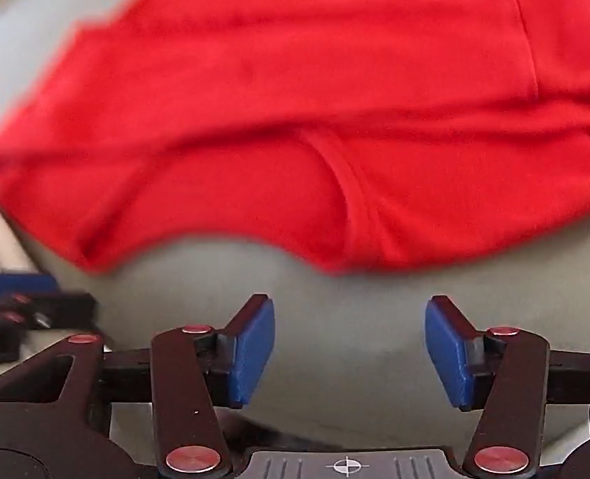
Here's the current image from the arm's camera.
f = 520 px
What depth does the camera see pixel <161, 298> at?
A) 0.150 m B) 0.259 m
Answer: B
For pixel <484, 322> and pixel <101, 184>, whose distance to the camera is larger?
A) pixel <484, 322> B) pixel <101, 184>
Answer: B
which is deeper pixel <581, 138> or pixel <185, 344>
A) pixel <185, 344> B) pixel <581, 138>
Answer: B
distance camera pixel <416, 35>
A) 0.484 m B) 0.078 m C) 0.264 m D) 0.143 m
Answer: C
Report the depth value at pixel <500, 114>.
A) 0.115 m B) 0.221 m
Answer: B
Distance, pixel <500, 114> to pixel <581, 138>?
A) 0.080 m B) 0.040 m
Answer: B
